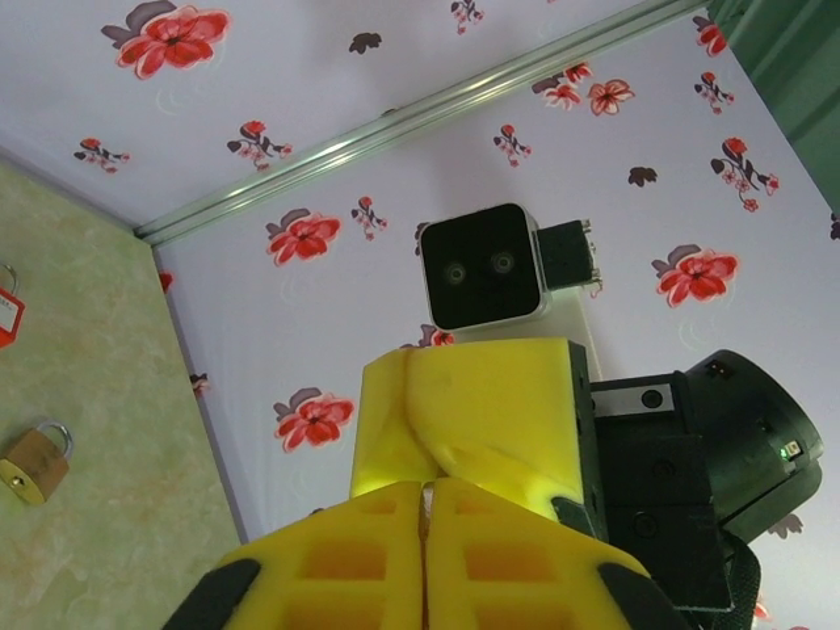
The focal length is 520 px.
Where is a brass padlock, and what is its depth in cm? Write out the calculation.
Position in the image: (33, 465)
Edge pixels: (16, 439), (62, 478)
Apparent size = sqrt((62 - 16)^2 + (478 - 439)^2) = 60 px
True size: about 4.7 cm
Distance from the camera = focal length * true size / apparent size = 520 * 4.7 / 60 = 40.7 cm
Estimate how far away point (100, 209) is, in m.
0.703
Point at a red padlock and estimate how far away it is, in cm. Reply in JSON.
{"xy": [13, 307], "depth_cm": 43.9}
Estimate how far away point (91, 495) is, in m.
0.462
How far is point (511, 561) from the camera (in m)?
0.072
